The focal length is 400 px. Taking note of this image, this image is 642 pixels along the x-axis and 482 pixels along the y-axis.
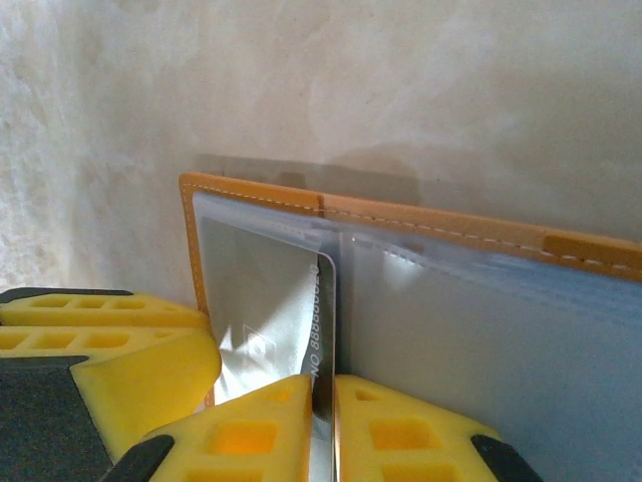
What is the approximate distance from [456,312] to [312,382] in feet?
0.14

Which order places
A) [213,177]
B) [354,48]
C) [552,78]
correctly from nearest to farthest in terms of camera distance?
1. [552,78]
2. [354,48]
3. [213,177]

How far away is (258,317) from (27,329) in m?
0.06

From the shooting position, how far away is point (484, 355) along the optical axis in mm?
70

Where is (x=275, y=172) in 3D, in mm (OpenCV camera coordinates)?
(-12, -19, 104)

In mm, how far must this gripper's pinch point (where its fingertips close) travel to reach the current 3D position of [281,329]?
19

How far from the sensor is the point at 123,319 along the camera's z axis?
0.12 meters

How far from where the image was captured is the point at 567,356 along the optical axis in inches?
2.41

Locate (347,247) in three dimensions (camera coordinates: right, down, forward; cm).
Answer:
(0.6, 0.0, 8.4)

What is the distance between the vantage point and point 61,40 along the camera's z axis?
0.569 feet

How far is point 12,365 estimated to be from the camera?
85mm

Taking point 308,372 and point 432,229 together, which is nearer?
point 432,229

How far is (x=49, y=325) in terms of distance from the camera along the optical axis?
11.8cm

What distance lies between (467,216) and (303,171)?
0.140 ft

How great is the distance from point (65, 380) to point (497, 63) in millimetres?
107

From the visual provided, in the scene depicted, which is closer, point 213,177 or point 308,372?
point 308,372

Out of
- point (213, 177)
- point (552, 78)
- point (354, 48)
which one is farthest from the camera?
point (213, 177)

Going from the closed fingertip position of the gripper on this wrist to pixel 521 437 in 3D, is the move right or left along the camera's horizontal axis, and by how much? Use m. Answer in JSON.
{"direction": "right", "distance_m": 0.033}

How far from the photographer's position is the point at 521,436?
0.07 meters

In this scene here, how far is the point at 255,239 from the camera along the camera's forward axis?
0.334ft

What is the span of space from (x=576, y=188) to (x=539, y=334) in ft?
0.08

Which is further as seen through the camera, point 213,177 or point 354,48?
point 213,177

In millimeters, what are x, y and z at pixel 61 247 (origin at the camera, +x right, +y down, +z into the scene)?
(-152, 1, 229)

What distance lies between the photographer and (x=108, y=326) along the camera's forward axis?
0.398ft

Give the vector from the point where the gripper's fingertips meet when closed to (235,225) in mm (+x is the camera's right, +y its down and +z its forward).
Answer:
(-24, -41, 14)

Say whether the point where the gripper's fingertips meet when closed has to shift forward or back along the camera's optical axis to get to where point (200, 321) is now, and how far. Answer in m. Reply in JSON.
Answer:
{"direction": "forward", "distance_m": 0.036}

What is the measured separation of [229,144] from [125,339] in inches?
2.40
